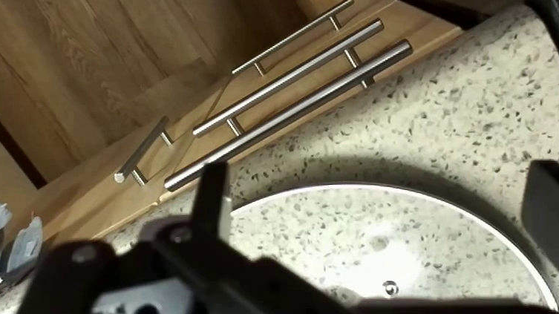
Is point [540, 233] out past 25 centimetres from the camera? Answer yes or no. no
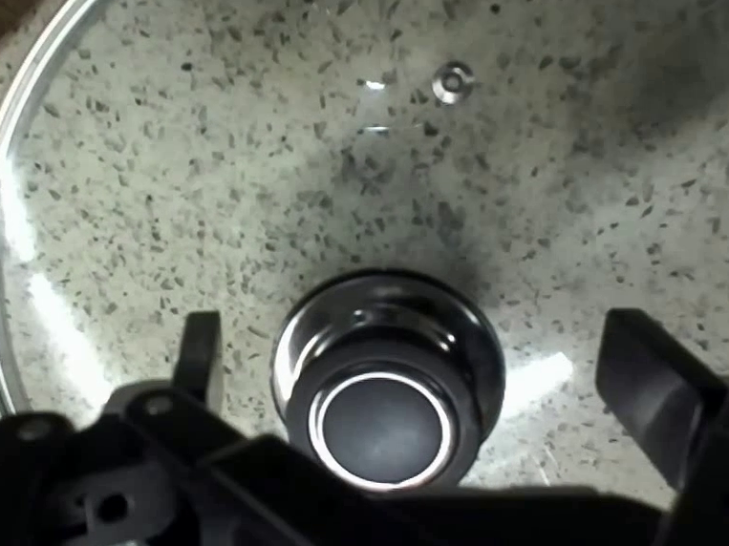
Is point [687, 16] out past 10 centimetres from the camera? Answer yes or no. yes
